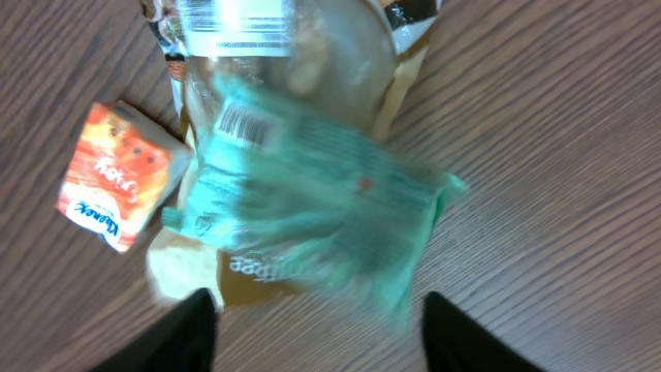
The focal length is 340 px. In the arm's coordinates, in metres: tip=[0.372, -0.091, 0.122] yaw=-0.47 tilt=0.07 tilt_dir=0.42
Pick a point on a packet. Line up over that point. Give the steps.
Packet: at (129, 161)
Going straight down, the gripper lands at: (320, 166)
Error right in the image ≈ -0.105 m
Error up in the image ≈ 0.012 m
Image right, in the arm's axes = (cos(yaw), sin(yaw)) = (cos(-0.47), sin(-0.47)) = (0.892, -0.453)
Image up, in the arm's axes = (-sin(yaw), cos(yaw)) = (0.453, 0.892)
Move = error right · image right + error up · image up = -0.105 · (0.892, -0.453) + 0.012 · (0.453, 0.892) = (-0.088, 0.058) m
Goal = tip + move = (0.372, -0.091) + (-0.088, 0.058) = (0.284, -0.033) m
Length of the move = √((-0.088)² + 0.058²) = 0.105 m
Lined up already (within 0.02 m)? 0.105 ≥ 0.02, so no
